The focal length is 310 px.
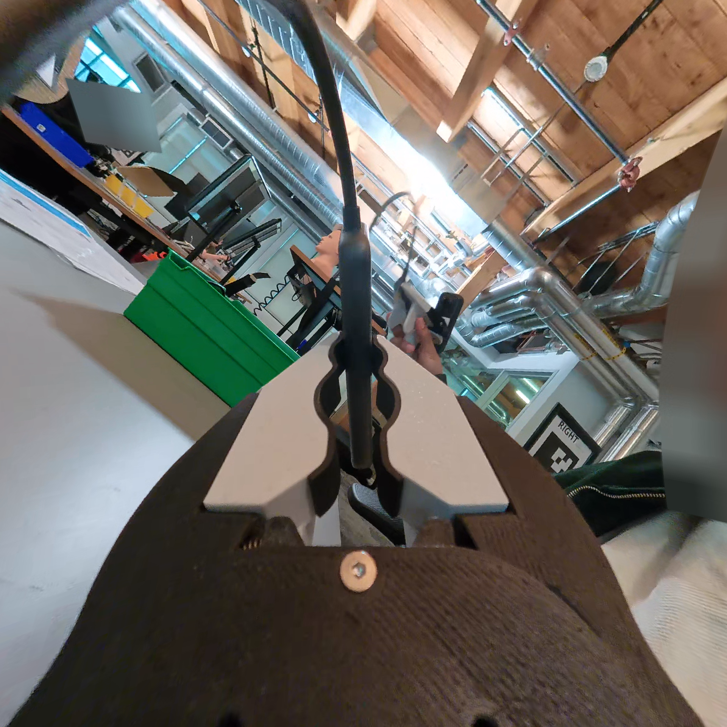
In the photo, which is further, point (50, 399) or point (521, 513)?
point (50, 399)

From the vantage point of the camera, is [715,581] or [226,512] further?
[715,581]

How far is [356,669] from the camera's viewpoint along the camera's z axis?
0.041m

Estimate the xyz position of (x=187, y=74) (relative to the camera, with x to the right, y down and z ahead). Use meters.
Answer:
(-2.822, -4.623, 4.884)

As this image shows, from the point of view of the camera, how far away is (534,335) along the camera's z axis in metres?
3.876

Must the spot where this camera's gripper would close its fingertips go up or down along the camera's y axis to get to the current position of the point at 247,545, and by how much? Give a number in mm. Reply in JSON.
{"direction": "down", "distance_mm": 49}

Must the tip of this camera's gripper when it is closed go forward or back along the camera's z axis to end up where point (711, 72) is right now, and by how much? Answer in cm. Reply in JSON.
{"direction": "forward", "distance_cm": 150.9}

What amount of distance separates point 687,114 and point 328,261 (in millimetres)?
2125

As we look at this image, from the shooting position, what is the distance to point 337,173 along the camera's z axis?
4.654m

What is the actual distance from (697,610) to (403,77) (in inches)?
163.22

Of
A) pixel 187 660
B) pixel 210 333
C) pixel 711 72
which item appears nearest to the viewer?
pixel 187 660

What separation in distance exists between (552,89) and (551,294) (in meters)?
1.494

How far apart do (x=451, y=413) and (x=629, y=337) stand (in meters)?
3.740

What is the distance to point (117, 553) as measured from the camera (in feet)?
0.184

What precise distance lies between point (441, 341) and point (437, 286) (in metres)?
3.987

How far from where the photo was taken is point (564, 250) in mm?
3172

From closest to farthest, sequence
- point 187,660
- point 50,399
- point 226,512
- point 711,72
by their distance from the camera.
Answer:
point 187,660 → point 226,512 → point 50,399 → point 711,72

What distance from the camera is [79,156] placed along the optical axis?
1912mm

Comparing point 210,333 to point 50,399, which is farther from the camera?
point 210,333

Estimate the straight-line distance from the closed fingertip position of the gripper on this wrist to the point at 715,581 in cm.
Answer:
29.4

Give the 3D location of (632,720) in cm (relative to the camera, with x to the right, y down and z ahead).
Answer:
(3.3, 4.3, 3.7)

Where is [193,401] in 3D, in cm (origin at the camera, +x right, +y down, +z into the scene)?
(-18.6, 4.2, 33.3)

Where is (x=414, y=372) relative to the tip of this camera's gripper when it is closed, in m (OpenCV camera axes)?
(0.017, 0.018, -0.048)

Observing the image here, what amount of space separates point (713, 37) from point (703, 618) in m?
2.789

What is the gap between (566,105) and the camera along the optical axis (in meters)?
2.284

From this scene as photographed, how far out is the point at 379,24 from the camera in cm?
280.7

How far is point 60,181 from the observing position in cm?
182.4
